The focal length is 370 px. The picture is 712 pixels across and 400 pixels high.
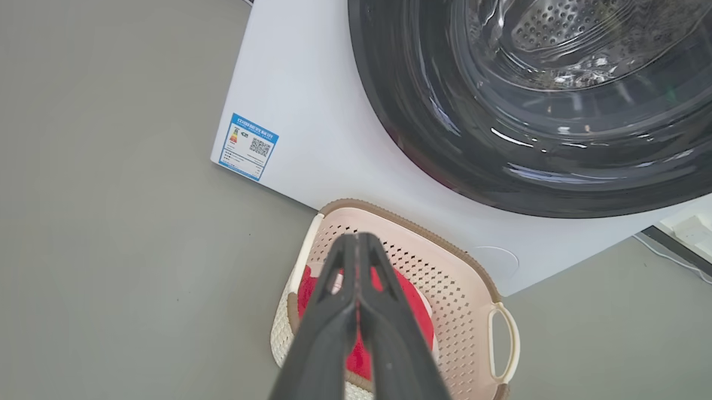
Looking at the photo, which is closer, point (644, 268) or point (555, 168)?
point (555, 168)

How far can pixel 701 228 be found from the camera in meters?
1.11

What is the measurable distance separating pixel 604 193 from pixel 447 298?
0.851ft

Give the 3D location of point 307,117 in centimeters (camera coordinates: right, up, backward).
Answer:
(-6.4, 10.8, -48.1)

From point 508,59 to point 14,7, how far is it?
817 mm

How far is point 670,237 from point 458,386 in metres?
1.10

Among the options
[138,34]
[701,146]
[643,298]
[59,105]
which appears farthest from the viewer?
[643,298]

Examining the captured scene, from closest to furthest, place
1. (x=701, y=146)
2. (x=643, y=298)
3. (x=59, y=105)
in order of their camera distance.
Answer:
(x=701, y=146) < (x=59, y=105) < (x=643, y=298)

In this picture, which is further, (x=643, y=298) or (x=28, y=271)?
(x=643, y=298)

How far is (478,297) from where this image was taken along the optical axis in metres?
0.54

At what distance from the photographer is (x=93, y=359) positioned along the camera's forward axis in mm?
393

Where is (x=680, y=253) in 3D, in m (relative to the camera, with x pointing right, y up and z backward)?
(1.072, -0.176, -1.168)

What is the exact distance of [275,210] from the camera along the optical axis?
0.61 meters

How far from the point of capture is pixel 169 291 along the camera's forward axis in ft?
1.53

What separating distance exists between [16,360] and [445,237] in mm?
565

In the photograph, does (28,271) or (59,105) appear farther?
(59,105)

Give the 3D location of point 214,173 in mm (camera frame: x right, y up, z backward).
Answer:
(-229, 43, -596)

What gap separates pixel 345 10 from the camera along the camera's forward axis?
1.202 ft

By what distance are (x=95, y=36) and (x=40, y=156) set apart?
0.950 ft

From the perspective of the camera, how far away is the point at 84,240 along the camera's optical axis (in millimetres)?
458

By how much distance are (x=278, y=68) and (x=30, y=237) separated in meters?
0.36

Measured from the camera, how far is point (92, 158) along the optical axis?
52.4 cm

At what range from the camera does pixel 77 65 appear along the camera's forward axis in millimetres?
601
